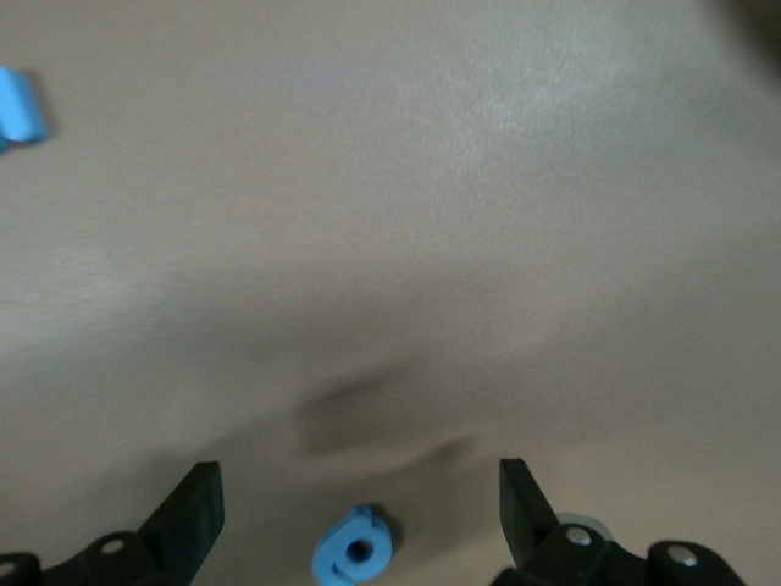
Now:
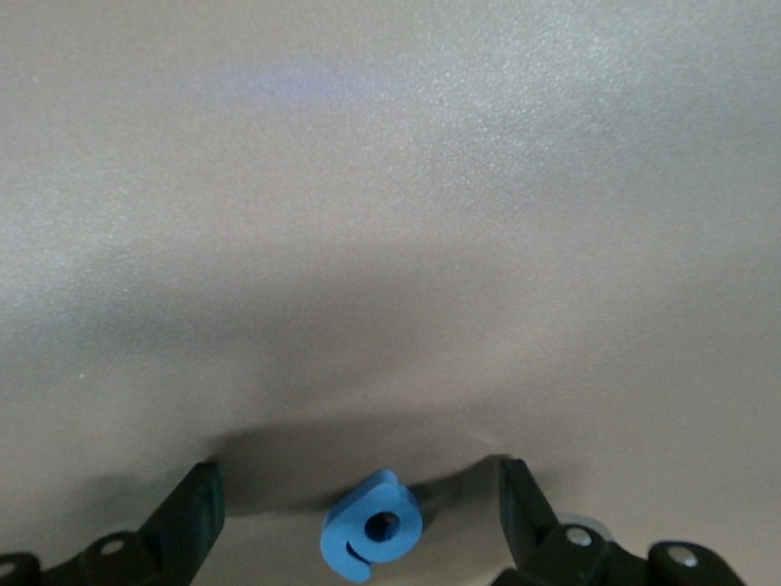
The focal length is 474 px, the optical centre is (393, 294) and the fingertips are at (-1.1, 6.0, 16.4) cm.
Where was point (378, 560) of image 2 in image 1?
[360, 578]
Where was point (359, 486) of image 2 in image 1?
[340, 518]
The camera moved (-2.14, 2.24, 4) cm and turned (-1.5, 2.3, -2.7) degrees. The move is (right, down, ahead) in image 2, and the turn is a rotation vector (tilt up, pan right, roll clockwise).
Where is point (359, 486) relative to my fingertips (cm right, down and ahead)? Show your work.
Match in image 1: (340, 518)
Lens distortion: small
Without the rotation = (340, 518) rotated by (1.5, -2.3, 2.7) degrees = (311, 501)
Parallax in x = 311 − 359 = -48 px
Pixels from centre = 311 − 393 = -82 px
Depth = (focal length × move right − pixels from centre × move ahead) / parallax = (474 × (-2.14) − (-82) × 4) / (-48) = (-1014.36 − (-328)) / (-48) = -686.36 / (-48) = 14.3 cm
Right of the camera = (x − centre x) × depth / focal length = (359 − 393) × 14.3 / 474 = -1.0 cm
Down from the camera = (y − centre y) × depth / focal length = (486 − 294) × 14.3 / 474 = 5.8 cm
Offset = (right, down, depth) − fingertips = (-1.0, 5.8, 14.3) − (-1.1, 6.0, 16.4) = (0.1, -0.2, -2.1) cm
Would the fingertips close on that exact spot? yes
